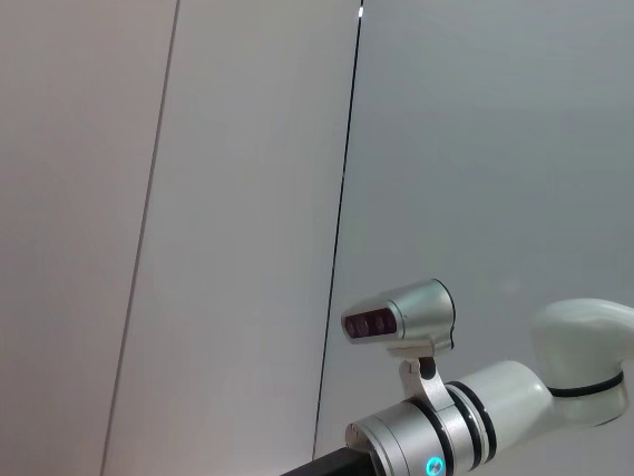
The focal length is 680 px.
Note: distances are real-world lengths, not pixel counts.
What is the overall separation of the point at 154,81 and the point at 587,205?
54.3cm

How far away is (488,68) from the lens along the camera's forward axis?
3.045 ft

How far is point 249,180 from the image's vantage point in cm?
73.6

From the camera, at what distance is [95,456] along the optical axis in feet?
1.761

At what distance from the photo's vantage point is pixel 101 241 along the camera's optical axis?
53.7 centimetres

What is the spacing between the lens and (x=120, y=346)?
561 millimetres

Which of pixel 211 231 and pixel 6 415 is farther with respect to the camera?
pixel 211 231

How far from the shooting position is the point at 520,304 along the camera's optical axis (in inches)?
33.15

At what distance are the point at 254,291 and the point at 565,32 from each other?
535mm

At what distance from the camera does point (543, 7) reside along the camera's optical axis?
91.7 cm

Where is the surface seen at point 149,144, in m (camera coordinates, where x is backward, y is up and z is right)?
(-0.586, 0.080, -0.143)

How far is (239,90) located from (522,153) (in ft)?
1.281

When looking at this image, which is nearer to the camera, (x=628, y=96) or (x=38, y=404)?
(x=38, y=404)

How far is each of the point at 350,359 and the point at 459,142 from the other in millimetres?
329

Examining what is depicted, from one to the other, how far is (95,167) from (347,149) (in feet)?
1.664

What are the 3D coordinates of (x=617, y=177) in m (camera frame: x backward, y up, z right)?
(-0.833, 0.074, 0.367)

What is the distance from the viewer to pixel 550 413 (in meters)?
0.544

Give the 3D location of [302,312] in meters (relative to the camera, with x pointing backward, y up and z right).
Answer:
(-0.859, -0.095, -0.018)

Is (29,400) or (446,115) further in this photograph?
(446,115)

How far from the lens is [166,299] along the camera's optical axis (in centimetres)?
61.1

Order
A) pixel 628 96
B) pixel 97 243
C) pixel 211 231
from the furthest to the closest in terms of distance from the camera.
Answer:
1. pixel 628 96
2. pixel 211 231
3. pixel 97 243

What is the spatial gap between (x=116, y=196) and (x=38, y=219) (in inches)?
3.11

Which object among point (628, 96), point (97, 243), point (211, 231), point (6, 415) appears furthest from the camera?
point (628, 96)
